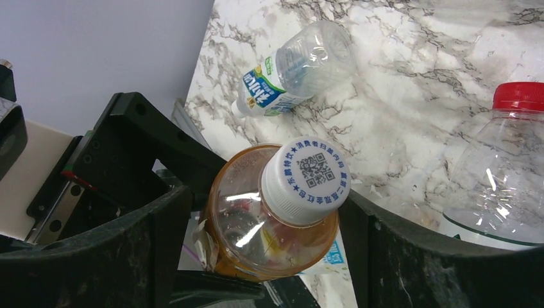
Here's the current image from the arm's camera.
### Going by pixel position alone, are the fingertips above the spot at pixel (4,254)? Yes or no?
Yes.

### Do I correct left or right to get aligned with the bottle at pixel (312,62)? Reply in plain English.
The lateral correction needed for the bottle at pixel (312,62) is to the right.

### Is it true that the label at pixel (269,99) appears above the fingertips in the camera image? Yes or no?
Yes.

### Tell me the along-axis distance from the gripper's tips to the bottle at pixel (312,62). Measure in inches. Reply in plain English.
For the fingertips to be even with the bottle at pixel (312,62), the arm must advance 7.0 inches.

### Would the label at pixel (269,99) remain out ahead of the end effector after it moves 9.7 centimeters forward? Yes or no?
yes

